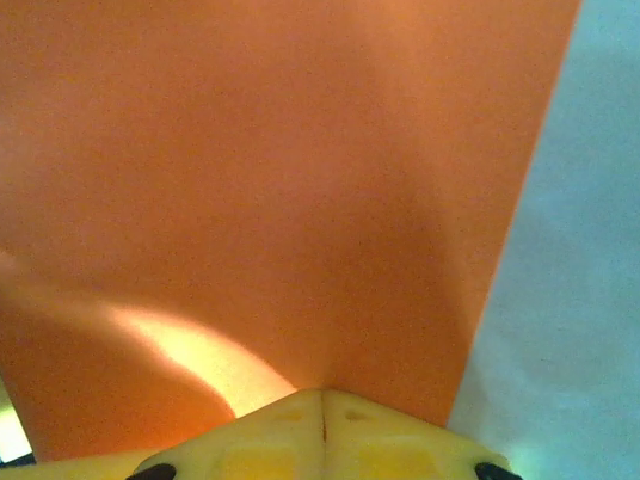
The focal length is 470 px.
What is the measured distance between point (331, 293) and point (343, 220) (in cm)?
1.4

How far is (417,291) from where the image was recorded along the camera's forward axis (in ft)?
0.225

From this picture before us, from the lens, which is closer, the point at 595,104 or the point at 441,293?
the point at 595,104

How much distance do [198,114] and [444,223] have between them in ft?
0.173

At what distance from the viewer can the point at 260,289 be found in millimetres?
94

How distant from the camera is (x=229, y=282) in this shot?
0.326 ft

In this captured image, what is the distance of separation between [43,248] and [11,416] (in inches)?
1.84

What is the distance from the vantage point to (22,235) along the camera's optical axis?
0.374 ft

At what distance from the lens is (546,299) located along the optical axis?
0.178 feet

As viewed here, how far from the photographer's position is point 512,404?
0.203ft

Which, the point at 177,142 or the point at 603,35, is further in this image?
the point at 177,142

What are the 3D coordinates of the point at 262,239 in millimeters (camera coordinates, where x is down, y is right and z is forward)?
(0, -11, 90)

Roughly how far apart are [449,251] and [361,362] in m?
0.029

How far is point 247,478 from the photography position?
7.0 centimetres

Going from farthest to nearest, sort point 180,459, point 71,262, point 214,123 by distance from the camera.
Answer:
point 71,262, point 214,123, point 180,459

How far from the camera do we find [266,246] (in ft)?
0.294

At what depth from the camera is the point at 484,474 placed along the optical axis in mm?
61

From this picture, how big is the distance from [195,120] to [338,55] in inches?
1.43

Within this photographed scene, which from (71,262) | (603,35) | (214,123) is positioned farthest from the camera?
(71,262)

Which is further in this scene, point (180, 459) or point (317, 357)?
point (317, 357)

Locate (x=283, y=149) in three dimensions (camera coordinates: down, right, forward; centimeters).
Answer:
(-1.5, -0.6, 7.9)

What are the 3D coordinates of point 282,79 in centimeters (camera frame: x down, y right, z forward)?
(-2.5, -0.6, 7.4)
